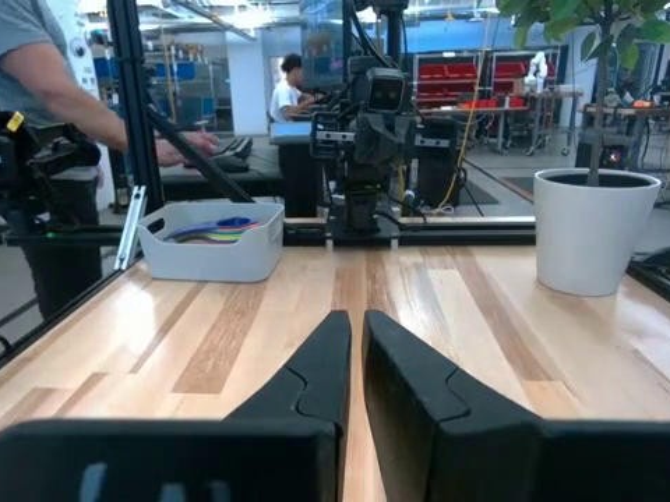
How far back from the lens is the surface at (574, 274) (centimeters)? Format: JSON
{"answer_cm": 56.6}
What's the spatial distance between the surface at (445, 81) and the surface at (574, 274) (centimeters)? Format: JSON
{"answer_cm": 521.4}
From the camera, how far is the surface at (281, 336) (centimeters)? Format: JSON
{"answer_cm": 48.7}
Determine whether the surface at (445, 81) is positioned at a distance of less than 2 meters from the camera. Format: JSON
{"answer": false}
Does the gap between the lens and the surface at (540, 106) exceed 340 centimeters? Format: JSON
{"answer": true}
